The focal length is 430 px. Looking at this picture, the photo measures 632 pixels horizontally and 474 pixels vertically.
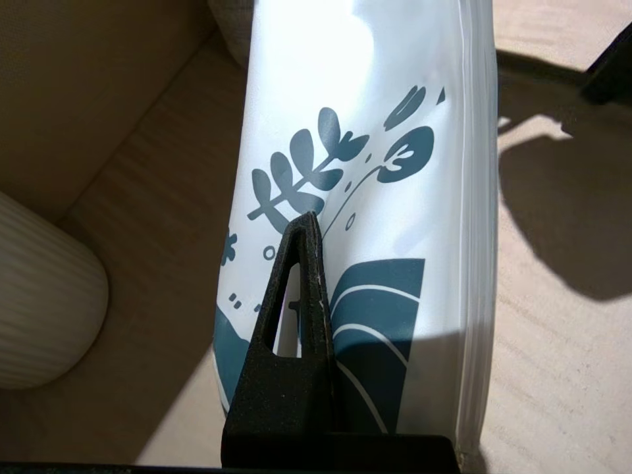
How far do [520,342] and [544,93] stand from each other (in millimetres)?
143

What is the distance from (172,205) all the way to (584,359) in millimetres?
228

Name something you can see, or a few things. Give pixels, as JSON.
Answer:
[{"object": "printed bag", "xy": [379, 198]}]

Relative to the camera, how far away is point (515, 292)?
203mm

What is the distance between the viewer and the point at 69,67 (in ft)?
0.787

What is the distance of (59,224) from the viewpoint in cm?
27.6

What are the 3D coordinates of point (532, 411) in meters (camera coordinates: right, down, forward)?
(0.089, 0.072, 0.182)

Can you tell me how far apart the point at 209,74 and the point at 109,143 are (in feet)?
0.287

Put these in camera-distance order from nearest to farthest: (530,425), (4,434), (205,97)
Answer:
(530,425)
(4,434)
(205,97)

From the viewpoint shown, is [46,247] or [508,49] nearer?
[46,247]

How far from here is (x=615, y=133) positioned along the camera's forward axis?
0.233m

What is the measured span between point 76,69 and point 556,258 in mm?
278

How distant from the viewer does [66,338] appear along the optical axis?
8.23 inches

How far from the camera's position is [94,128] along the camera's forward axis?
27.2 cm

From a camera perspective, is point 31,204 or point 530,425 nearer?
point 530,425

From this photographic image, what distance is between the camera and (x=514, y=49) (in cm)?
26.8

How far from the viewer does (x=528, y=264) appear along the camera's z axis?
0.208 metres

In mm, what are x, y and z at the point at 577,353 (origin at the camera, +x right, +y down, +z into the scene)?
(110, 49, 189)
